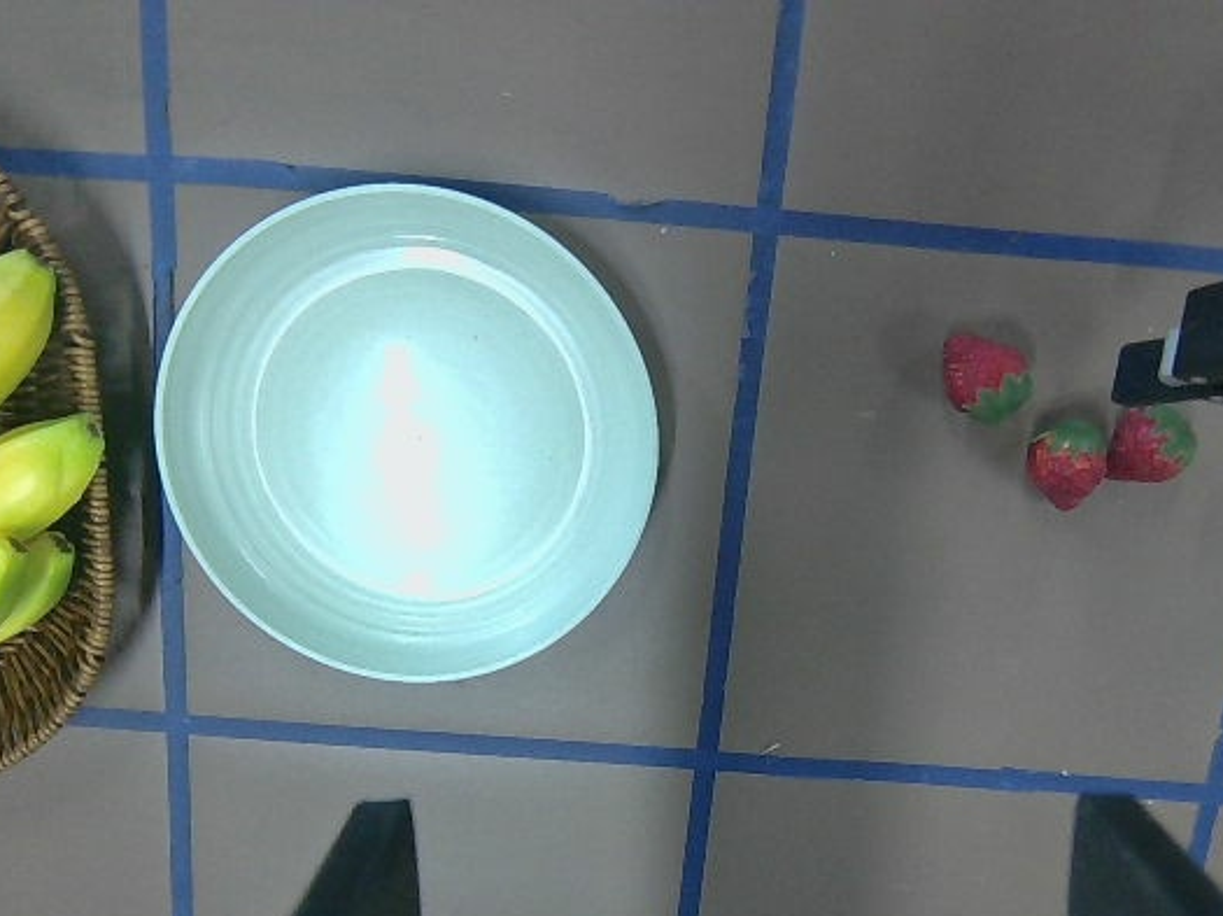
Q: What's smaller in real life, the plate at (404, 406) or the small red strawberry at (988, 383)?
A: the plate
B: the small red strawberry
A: B
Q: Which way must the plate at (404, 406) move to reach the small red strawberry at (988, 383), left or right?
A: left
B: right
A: B
